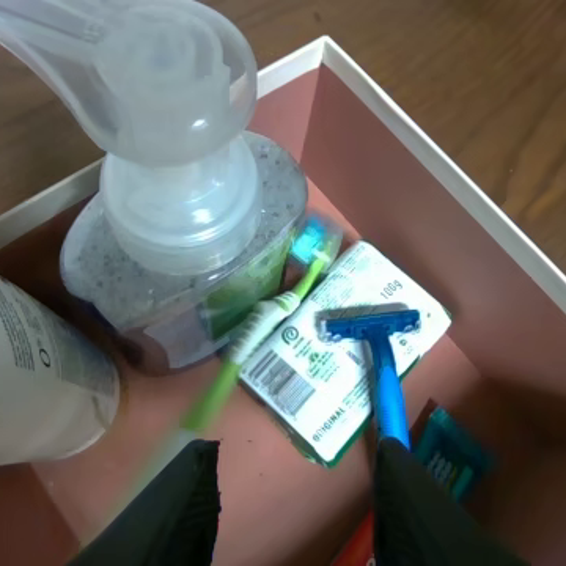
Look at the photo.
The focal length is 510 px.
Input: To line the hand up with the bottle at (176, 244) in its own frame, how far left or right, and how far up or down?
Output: Left by 2.7 cm, up by 2.4 cm.
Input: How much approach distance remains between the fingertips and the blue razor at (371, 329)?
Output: 11.3 cm.
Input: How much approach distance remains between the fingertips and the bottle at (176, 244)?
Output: 5.1 cm.
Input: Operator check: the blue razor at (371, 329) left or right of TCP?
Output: Right.
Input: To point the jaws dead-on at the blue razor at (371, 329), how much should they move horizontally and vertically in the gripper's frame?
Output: Right by 3.7 cm, down by 3.9 cm.
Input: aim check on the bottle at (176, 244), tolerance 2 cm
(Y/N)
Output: N.
